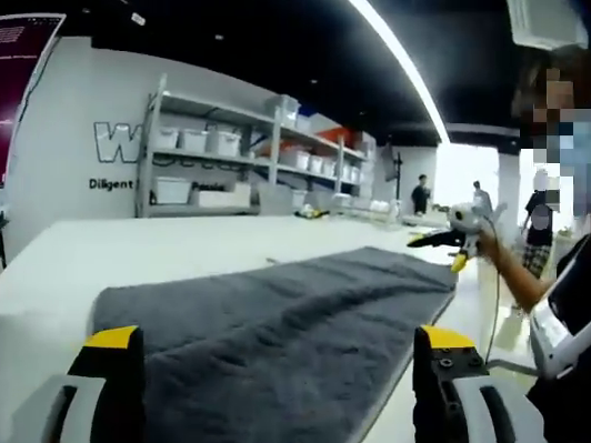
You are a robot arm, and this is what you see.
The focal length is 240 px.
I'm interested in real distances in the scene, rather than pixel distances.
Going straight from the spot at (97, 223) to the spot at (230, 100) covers 2.89 metres.
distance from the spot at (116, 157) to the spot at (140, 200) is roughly 0.59 metres
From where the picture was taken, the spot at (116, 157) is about 1.96 metres away.
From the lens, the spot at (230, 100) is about 2.97 metres away.
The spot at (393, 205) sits 1.26 metres from the camera.
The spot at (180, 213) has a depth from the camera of 2.56 metres.
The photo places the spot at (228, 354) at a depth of 0.18 metres.
